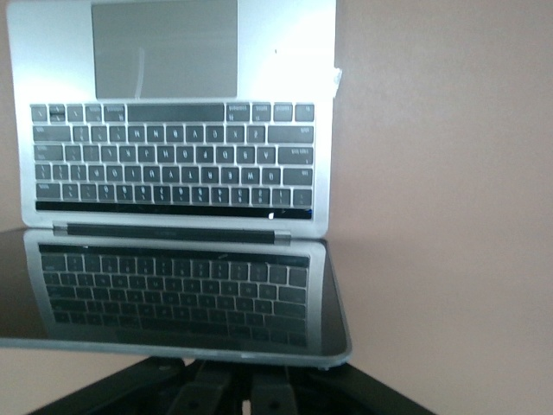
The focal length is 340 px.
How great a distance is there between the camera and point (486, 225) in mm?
292

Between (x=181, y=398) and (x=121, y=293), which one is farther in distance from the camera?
(x=121, y=293)

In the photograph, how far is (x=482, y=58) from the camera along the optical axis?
276mm

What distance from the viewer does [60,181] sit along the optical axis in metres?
0.32

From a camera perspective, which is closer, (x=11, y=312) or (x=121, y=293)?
(x=11, y=312)

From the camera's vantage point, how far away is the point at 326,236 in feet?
1.01

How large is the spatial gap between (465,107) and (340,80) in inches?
4.28

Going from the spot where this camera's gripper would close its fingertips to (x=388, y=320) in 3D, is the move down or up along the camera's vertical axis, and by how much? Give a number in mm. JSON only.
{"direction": "down", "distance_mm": 45}

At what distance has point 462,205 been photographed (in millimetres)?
292

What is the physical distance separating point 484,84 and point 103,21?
1.109 ft

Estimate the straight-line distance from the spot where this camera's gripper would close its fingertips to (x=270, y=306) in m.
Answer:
0.02

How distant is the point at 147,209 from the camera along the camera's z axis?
316 millimetres

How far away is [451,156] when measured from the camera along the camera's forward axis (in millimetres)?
288

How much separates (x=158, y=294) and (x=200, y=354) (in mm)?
91

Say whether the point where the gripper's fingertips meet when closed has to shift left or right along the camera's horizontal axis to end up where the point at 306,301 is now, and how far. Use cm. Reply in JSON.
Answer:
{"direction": "right", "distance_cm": 2.6}

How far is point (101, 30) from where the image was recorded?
0.984 feet

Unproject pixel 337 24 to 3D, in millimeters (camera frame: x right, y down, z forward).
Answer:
(50, -158, 285)

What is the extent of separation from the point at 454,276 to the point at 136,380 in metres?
0.28

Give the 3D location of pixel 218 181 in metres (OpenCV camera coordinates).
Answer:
(-0.055, -0.025, 0.304)

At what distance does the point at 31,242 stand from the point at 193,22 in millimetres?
244

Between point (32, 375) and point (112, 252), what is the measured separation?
0.697 ft

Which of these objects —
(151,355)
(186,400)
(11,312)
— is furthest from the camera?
(11,312)

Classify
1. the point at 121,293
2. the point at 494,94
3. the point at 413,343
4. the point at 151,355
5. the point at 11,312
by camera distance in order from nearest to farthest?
the point at 151,355
the point at 11,312
the point at 121,293
the point at 494,94
the point at 413,343

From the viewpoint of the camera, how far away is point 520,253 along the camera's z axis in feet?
0.96

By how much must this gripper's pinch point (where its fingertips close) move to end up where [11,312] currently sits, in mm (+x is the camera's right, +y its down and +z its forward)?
(-128, -6, 9)

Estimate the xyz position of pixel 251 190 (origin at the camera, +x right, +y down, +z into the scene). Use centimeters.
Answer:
(-2.4, -1.6, 30.2)

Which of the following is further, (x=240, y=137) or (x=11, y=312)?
(x=240, y=137)
